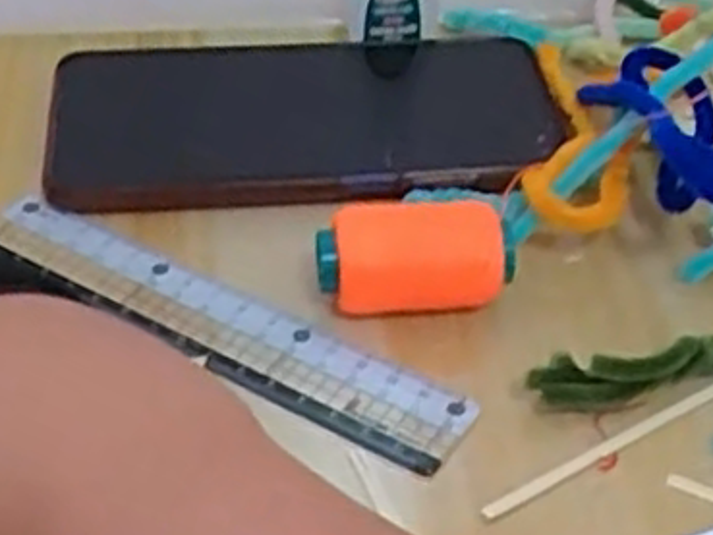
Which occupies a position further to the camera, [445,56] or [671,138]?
[445,56]

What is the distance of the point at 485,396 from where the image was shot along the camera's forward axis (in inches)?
12.63

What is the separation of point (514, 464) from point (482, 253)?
61 mm

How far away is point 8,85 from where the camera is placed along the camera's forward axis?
442 mm

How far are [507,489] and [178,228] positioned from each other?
134mm

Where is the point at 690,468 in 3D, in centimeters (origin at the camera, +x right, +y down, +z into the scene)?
(8.7, 5.2, 30.4)

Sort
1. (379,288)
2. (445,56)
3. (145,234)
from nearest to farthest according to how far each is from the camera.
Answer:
(379,288), (145,234), (445,56)

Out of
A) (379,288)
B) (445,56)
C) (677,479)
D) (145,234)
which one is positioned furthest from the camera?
(445,56)

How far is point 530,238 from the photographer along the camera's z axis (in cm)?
36.5

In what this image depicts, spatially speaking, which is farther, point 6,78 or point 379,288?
point 6,78

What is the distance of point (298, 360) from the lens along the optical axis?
329 mm

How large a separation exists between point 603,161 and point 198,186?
12.6 centimetres

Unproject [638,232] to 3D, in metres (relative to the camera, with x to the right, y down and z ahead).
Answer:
(0.091, -0.011, 0.379)

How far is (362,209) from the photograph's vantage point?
0.341 metres

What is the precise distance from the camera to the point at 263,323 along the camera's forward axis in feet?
1.113

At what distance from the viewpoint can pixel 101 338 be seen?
23.8cm

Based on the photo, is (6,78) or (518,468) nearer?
(518,468)

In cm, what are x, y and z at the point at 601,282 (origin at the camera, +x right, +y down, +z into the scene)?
(7.5, 0.5, 36.2)

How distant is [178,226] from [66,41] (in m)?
0.111

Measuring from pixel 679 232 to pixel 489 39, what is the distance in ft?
0.359

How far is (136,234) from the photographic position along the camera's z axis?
36.4 centimetres

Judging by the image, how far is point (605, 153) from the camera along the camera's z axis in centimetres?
36.4

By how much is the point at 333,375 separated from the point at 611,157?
0.112 meters
